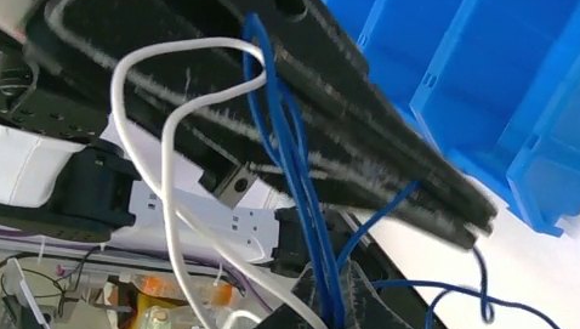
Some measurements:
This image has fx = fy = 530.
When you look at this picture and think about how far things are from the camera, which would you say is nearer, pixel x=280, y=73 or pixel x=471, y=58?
pixel x=280, y=73
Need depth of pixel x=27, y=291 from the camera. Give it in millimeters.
878
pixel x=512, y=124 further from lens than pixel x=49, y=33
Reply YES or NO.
YES
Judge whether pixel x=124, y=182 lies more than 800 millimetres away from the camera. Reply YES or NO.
NO
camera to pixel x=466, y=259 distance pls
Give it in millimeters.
543
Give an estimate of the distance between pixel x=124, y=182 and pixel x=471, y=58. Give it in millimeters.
358
